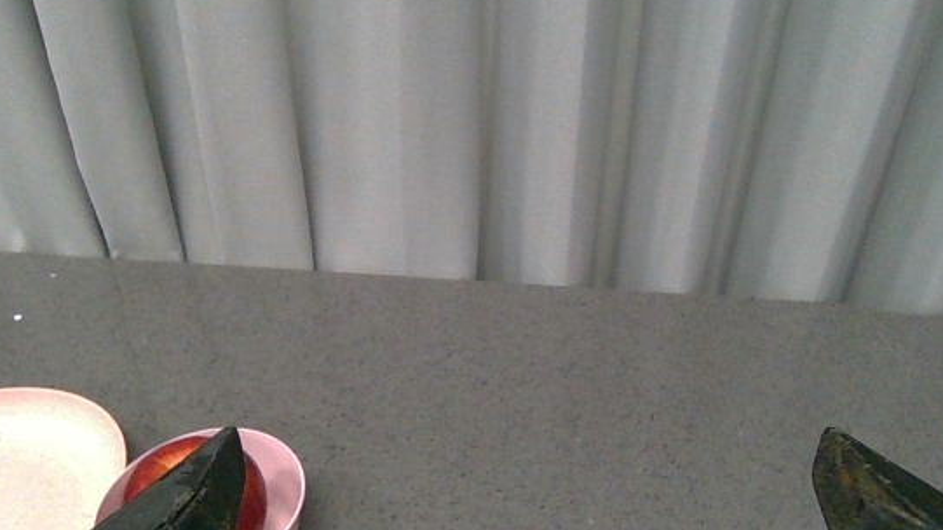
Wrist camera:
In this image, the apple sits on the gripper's left.
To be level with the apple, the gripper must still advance 20.9 centimeters.
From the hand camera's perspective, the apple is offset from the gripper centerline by 23.9 centimeters down.
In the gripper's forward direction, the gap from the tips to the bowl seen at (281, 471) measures 24.2 centimeters.
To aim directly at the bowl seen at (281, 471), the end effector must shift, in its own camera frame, down.
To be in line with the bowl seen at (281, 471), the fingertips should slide 12.0 centimeters left.
